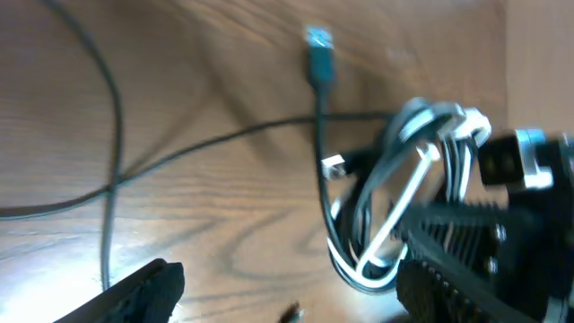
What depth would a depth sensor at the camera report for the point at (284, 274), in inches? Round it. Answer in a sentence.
From the lens, the point at (284, 274) is about 13 in away.
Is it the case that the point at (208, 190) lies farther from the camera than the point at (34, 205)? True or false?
True
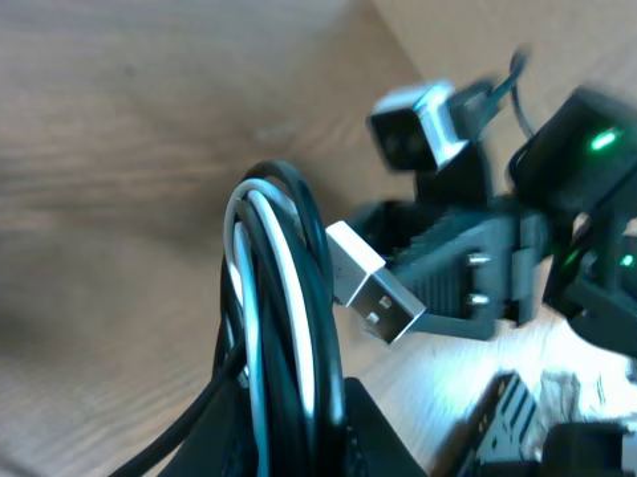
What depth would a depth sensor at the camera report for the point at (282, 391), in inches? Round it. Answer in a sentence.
From the lens, the point at (282, 391) is about 3 in away.
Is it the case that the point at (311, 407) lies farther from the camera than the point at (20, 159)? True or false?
False
